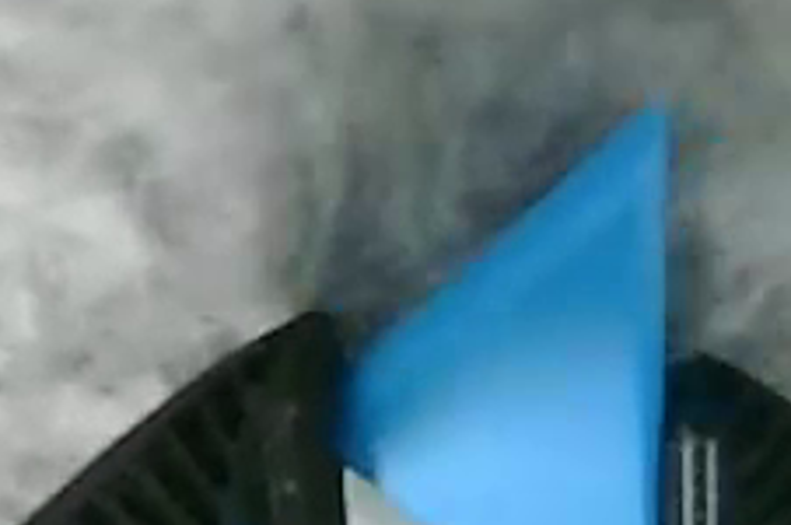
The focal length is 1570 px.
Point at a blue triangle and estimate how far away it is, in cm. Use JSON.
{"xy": [540, 358], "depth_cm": 10.5}
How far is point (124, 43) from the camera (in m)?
0.106
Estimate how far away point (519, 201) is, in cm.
11.2
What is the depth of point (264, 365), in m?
0.112
